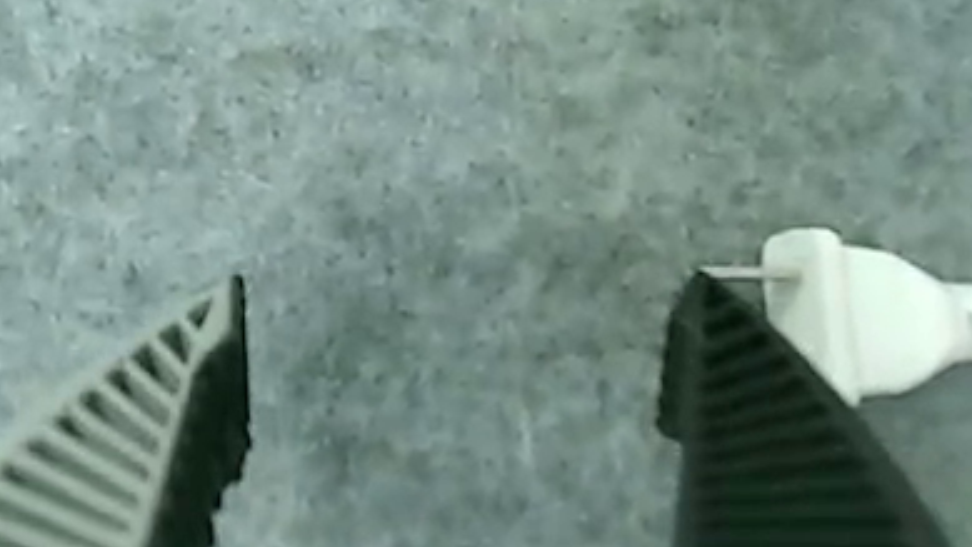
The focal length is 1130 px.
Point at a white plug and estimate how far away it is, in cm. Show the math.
Pixel: (873, 323)
Edge pixels: (864, 394), (901, 257)
Size in the image = √((901 - 864)² + (394 - 257)²) = 142 px
Physical size ≈ 1.8 cm
Distance = focal length × physical size / size in the image = 1130 × 1.8 / 142 = 14.3 cm
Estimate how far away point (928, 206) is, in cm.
16.5
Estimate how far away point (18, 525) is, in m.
0.087
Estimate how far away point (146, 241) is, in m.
0.157
